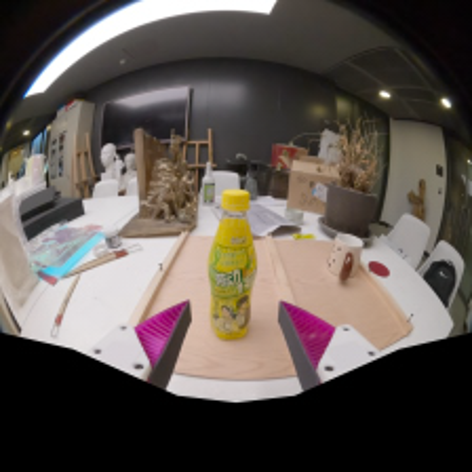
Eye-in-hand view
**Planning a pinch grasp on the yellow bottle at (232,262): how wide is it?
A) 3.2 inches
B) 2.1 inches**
B

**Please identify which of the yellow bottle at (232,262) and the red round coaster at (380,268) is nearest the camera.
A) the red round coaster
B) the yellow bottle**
B

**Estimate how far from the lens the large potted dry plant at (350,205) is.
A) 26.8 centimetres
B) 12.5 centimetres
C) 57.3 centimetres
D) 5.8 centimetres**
C

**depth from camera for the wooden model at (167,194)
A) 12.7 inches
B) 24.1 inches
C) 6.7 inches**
B

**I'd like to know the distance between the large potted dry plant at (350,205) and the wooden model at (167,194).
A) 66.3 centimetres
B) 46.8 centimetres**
A

